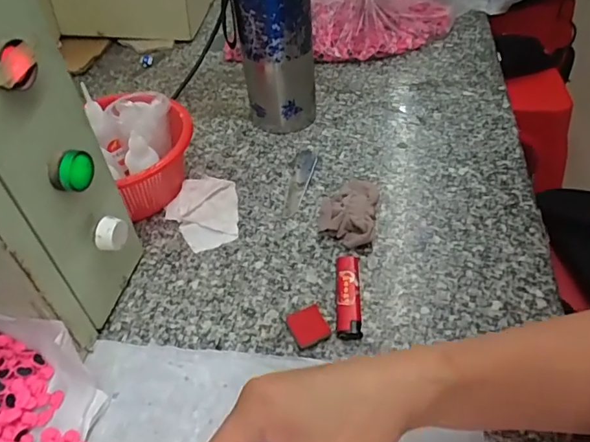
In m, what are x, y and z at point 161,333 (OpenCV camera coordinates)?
(-0.107, 0.090, 0.408)

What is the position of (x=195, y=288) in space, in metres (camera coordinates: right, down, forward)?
(-0.086, 0.058, 0.437)

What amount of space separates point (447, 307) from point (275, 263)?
151mm

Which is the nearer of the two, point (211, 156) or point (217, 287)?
point (217, 287)

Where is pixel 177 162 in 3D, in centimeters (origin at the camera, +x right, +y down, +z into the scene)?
(-12.2, -6.1, 51.0)

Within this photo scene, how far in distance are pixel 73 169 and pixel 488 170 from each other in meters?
0.397

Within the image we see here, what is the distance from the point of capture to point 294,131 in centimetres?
58.1

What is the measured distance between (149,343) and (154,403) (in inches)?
1.97

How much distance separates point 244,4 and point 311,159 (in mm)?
176

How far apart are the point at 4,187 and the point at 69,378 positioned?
152 millimetres

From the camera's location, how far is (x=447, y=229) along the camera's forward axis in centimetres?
46.4

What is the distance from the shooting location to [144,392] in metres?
0.374

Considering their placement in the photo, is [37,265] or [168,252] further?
[168,252]

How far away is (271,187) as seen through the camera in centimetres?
51.9

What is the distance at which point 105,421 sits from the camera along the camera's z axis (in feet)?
1.192

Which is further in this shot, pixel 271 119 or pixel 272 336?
pixel 271 119

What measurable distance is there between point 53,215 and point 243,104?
1.119 ft

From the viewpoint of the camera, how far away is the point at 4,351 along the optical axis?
0.374 m

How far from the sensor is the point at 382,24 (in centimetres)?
69.9

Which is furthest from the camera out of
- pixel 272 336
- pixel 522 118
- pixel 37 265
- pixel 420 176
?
pixel 522 118

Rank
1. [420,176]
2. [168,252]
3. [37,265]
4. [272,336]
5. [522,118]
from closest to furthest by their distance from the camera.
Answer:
1. [37,265]
2. [272,336]
3. [168,252]
4. [420,176]
5. [522,118]

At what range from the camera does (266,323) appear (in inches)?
16.07

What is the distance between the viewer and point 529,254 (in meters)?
0.437
